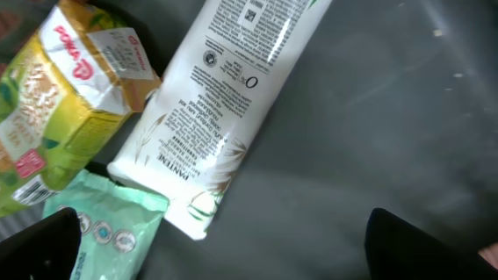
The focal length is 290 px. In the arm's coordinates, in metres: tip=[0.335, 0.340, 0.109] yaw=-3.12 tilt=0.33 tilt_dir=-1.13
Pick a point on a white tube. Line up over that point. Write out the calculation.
White tube: at (183, 153)
Where the gripper would land: (231, 170)
Offset right in the image: about -0.026 m
Offset up in the image: about 0.009 m
Image right, in the arm's axes = (cos(yaw), sin(yaw)) = (cos(-3.12), sin(-3.12)) = (-1.000, -0.022)
Image up, in the arm's axes = (-sin(yaw), cos(yaw)) = (0.022, -1.000)
Move = offset right * image right + offset up * image up = -0.026 * (-1.000, -0.022) + 0.009 * (0.022, -1.000) = (0.026, -0.008) m
Goal = tip + move = (0.335, 0.340) + (0.026, -0.008) = (0.361, 0.332) m
Length of the move = sqrt(0.026^2 + (-0.008)^2) = 0.027 m
Lined up before the move (within 0.02 m)? 0.027 >= 0.02, so no
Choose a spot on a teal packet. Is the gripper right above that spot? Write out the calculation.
Teal packet: at (120, 211)
Where the gripper would land: (231, 170)
Offset right in the image: about -0.069 m
Offset up in the image: about -0.034 m
Image right, in the arm's axes = (cos(yaw), sin(yaw)) = (cos(-3.12), sin(-3.12)) = (-1.000, -0.022)
Image up, in the arm's axes = (-sin(yaw), cos(yaw)) = (0.022, -1.000)
Move = offset right * image right + offset up * image up = -0.069 * (-1.000, -0.022) + (-0.034) * (0.022, -1.000) = (0.068, 0.036) m
Goal = tip + move = (0.335, 0.340) + (0.068, 0.036) = (0.403, 0.376) m
Length of the move = sqrt(0.068^2 + 0.036^2) = 0.077 m
Lined up (within 0.02 m)? 0.077 >= 0.02, so no
